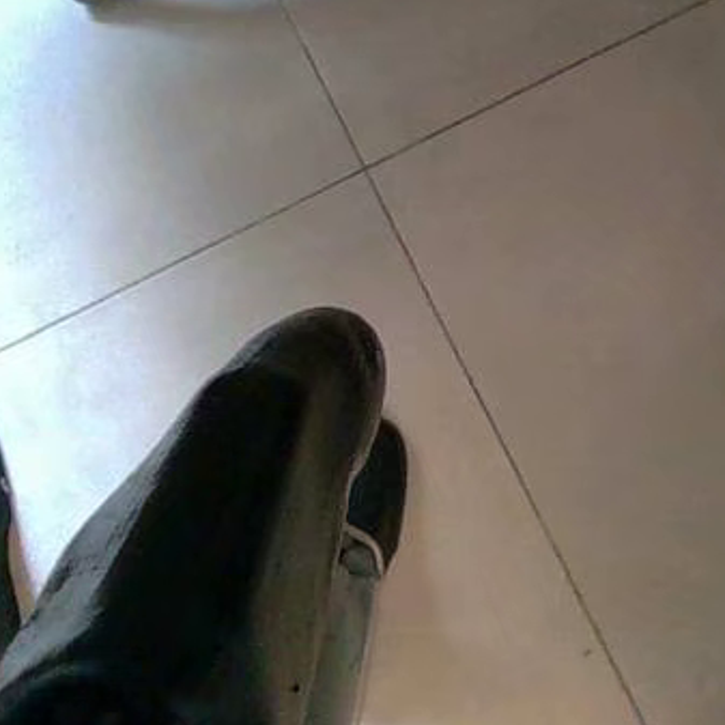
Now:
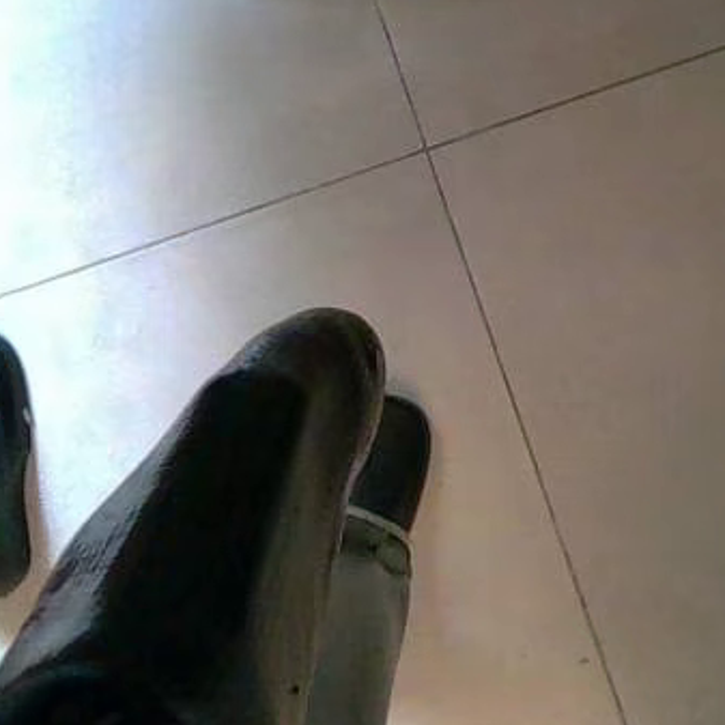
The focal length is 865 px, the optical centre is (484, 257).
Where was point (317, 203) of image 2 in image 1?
[264, 235]
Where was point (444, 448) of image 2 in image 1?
[419, 459]
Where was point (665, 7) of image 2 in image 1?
[578, 1]
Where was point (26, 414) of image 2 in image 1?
[4, 483]
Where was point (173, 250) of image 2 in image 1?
[128, 301]
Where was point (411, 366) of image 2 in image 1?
hidden
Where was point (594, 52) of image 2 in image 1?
[515, 53]
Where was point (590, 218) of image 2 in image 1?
[533, 214]
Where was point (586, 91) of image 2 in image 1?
[512, 92]
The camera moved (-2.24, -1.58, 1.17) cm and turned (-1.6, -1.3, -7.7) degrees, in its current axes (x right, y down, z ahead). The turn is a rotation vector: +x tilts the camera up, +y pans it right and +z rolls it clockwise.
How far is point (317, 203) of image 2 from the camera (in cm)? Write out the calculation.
In image 1: (264, 235)
Lens distortion: small
Corrected for the turn = (264, 235) rotated by (1.6, 1.3, 7.7) degrees = (291, 183)
Disparity in x = 291 - 317 = -26 px
Pixels from centre = 291 - 484 = -193 px
Depth = (focal length * move right - pixels from centre * move ahead) / disparity = (865 * (-2.24) - (-193) * 1.17) / (-26) = (-1937.6 - (-225.81)) / (-26) = -1711.79 / (-26) = 65.8 cm
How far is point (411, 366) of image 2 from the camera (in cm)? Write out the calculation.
In image 1: hidden, so can't triangulate
Depth ~ 65.0 cm
